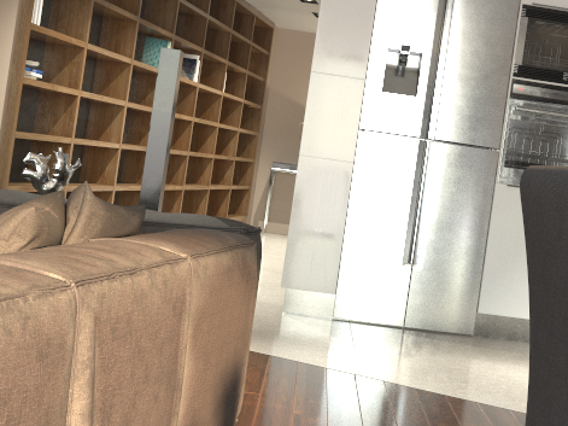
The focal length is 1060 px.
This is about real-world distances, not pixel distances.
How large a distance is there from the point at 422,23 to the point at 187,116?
3806 mm

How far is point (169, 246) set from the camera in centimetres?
269

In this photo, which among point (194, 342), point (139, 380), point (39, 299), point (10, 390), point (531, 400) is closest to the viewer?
point (531, 400)

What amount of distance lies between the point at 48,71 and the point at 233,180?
18.3ft

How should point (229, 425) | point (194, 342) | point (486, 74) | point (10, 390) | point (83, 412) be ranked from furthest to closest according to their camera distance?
point (486, 74) > point (229, 425) > point (194, 342) > point (83, 412) > point (10, 390)

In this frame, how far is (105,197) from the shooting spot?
8191 millimetres

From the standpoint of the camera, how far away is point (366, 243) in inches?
254

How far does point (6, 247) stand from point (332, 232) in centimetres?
416

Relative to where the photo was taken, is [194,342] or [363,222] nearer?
[194,342]

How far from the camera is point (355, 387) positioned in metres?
4.56

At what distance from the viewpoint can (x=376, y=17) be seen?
21.0ft

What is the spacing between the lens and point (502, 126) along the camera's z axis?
21.0ft

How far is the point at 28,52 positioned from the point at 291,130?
629 cm

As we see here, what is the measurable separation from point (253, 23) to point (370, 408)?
8.05 m

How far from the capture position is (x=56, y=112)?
7.27 meters

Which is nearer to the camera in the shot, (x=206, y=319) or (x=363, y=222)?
(x=206, y=319)

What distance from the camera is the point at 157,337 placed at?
2.39 meters

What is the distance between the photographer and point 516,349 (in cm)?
617

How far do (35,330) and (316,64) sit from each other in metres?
4.78

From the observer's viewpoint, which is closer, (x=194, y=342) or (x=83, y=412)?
(x=83, y=412)

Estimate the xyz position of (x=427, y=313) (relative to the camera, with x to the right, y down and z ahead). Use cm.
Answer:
(88, 61, 646)

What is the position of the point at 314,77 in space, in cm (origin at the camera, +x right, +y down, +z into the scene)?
(18, -82, 641)

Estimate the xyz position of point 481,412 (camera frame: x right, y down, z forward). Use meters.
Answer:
(0.82, 0.83, 4.37)
